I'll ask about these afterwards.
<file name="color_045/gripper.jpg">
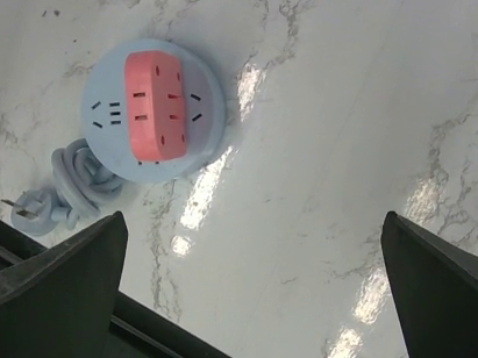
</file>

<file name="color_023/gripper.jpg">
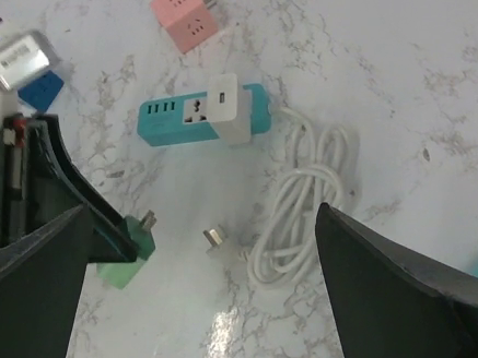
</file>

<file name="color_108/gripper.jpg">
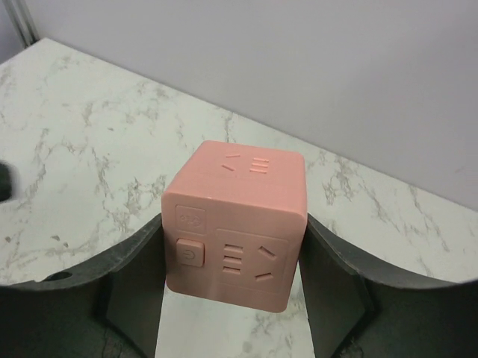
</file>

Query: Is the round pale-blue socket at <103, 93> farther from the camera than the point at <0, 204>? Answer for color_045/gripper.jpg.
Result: no
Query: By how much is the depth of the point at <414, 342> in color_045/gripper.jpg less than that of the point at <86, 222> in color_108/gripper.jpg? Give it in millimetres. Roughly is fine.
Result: 334 millimeters
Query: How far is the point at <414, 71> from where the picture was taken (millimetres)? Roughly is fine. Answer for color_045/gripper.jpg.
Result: about 293 millimeters
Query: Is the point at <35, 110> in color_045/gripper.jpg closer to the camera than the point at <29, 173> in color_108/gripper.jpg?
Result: yes
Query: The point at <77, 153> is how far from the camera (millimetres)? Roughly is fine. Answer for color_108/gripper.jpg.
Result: about 522 millimeters
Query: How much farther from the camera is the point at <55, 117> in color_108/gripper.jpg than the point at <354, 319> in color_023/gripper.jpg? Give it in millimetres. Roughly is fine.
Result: 441 millimeters
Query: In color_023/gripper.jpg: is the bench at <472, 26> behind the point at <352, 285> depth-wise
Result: yes
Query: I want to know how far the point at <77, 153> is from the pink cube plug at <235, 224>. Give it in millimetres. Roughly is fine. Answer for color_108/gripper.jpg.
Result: about 501 millimeters
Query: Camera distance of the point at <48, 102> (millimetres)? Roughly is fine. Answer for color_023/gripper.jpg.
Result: about 609 millimeters
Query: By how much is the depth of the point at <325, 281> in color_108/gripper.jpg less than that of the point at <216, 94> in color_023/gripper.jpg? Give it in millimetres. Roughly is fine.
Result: 330 millimeters
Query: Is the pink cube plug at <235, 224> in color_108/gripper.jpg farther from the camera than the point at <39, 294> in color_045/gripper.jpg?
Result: yes
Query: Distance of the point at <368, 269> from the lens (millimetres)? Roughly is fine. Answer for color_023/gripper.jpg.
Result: about 105 millimeters
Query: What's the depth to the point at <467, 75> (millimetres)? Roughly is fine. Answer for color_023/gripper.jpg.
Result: about 448 millimeters
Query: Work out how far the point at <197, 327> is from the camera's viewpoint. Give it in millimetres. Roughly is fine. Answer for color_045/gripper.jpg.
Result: about 363 millimeters
